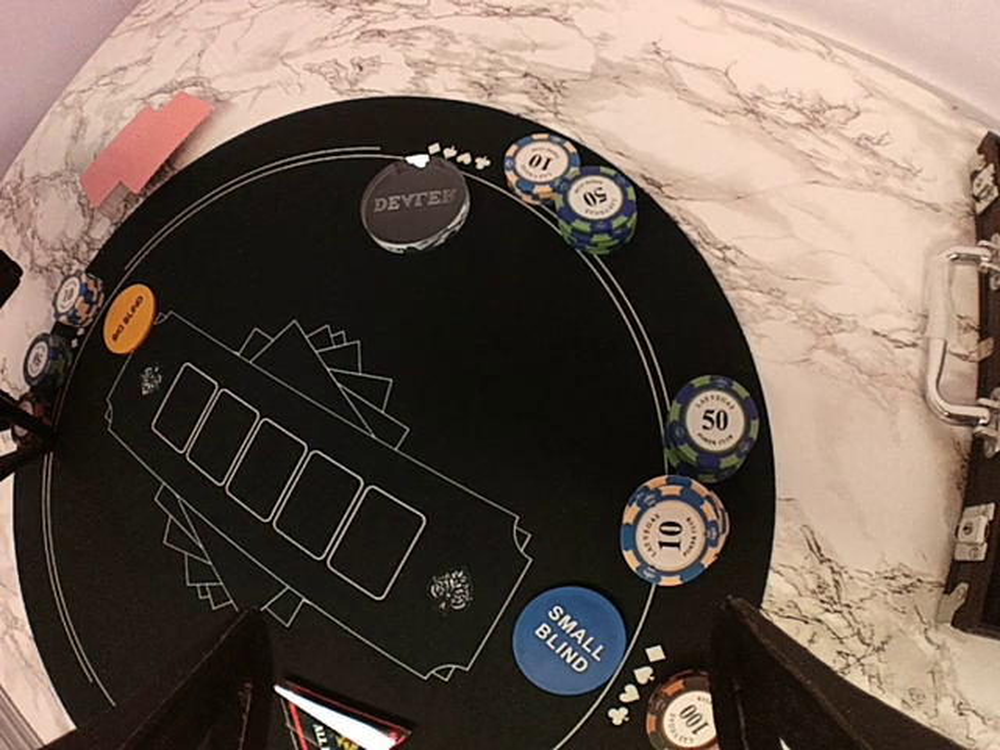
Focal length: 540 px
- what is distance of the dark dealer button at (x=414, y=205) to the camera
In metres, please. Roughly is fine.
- 0.28 m
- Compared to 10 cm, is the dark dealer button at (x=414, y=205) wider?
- No
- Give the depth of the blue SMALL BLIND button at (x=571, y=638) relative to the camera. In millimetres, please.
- 208 mm
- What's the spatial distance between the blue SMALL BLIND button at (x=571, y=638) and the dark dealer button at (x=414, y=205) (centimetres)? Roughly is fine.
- 23 cm
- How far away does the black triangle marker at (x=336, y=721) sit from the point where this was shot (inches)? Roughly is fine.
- 8 in
